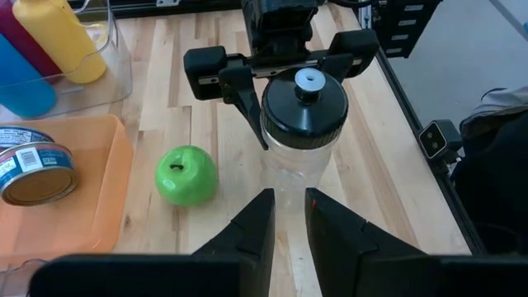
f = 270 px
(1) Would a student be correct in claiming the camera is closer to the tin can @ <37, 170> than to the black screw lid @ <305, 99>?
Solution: no
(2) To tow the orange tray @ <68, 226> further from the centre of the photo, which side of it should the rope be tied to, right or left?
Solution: left
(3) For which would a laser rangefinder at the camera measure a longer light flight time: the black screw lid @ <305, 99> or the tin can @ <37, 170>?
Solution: the tin can
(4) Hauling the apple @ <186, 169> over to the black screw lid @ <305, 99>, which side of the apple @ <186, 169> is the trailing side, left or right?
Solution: left
